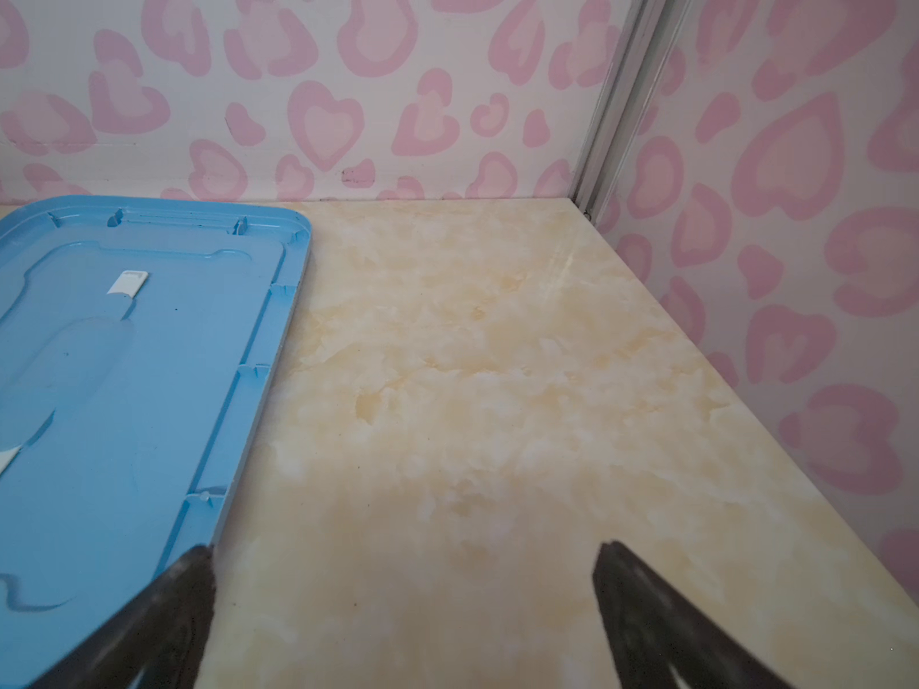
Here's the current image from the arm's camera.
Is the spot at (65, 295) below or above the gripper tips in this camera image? Above.
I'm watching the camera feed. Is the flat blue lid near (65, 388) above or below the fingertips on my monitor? Above.
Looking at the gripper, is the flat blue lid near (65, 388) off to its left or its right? Left.
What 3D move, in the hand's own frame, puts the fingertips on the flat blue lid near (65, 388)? Left: 18.9 cm, down: 3.0 cm, forward: 12.5 cm.
